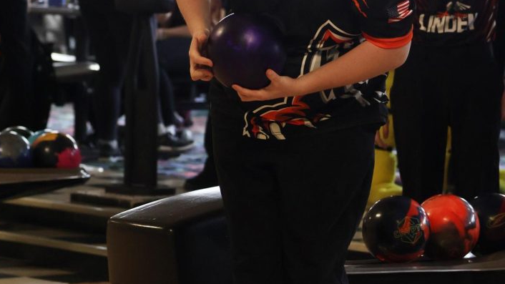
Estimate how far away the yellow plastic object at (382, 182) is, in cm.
889.4
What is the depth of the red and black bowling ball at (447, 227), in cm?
612.7
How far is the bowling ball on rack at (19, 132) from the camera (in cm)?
883.0
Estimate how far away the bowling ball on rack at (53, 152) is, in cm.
848.0
